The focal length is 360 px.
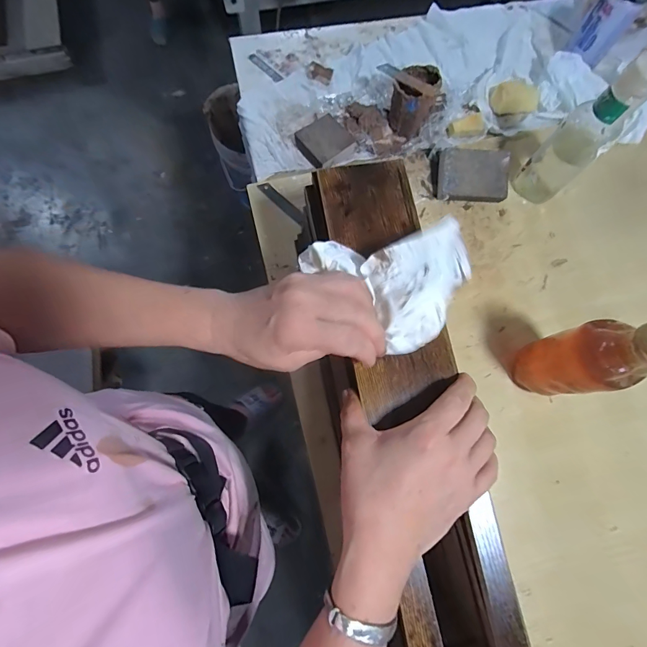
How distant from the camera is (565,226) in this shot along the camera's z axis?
0.546m

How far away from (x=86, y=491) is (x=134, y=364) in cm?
117.4

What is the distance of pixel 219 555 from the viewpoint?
30.4cm

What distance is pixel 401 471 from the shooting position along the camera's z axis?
0.245 metres

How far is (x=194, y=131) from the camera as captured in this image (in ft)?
5.884

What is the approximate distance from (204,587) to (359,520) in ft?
0.375

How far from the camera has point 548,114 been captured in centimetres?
59.7

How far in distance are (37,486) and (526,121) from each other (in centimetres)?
76.4

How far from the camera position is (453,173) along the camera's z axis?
523 mm

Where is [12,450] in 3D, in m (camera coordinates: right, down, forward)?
(-0.152, 0.062, 0.176)

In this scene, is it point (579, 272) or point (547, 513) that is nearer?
point (547, 513)

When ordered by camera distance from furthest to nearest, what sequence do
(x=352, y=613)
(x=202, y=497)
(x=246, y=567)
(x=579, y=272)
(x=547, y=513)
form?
(x=579, y=272) → (x=547, y=513) → (x=202, y=497) → (x=246, y=567) → (x=352, y=613)

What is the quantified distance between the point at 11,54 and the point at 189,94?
69.9cm

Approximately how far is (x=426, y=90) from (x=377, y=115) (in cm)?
9.1

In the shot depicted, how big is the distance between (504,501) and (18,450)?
49.0 cm

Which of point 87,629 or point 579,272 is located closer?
point 87,629

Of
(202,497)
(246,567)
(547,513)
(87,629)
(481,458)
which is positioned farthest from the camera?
(547,513)

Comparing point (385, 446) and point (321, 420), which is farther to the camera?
point (321, 420)

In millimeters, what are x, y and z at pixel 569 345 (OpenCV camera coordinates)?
(259, 23, 380)

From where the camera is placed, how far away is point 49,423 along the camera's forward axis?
0.659ft

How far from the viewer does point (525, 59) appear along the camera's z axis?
2.077ft

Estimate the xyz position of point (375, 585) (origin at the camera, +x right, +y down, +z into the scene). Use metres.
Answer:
(0.033, 0.165, 0.228)

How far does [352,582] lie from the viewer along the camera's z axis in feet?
0.739
